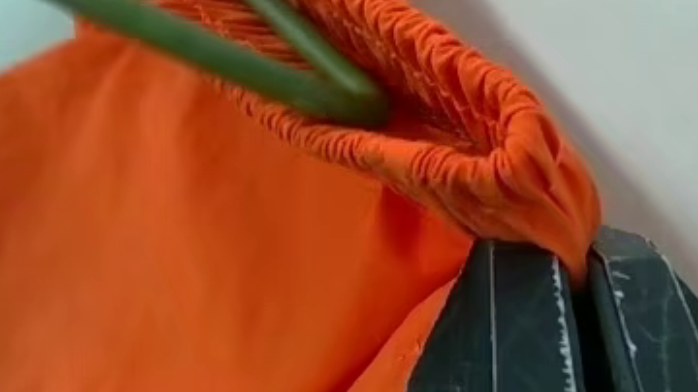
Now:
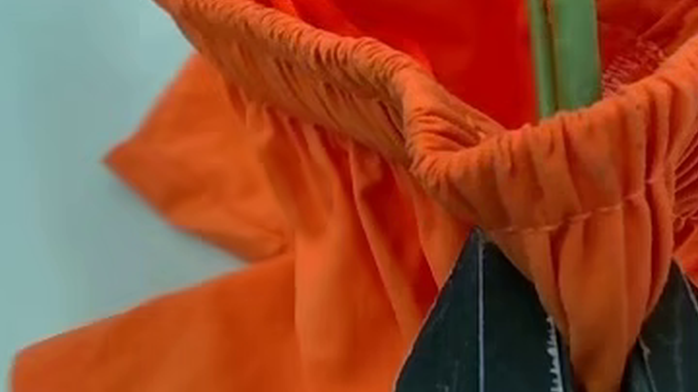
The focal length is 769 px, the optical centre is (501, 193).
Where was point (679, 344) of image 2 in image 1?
on the gripper
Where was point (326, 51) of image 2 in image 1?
moved
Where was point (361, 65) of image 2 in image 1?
moved
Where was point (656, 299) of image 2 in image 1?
on the gripper
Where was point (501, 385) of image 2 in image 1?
on the gripper
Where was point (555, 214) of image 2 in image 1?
moved
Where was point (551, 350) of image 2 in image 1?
on the gripper
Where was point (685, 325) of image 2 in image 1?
on the gripper
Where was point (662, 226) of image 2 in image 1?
on the gripper
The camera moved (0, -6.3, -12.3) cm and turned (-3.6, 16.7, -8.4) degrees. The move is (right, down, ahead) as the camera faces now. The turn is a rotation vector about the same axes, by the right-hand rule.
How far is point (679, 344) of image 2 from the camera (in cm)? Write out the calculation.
In image 1: it moves with the camera, so can't triangulate
Depth ≈ 6.5 cm
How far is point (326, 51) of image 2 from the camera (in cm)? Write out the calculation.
In image 1: it moved, so can't triangulate
Depth ≈ 8.5 cm
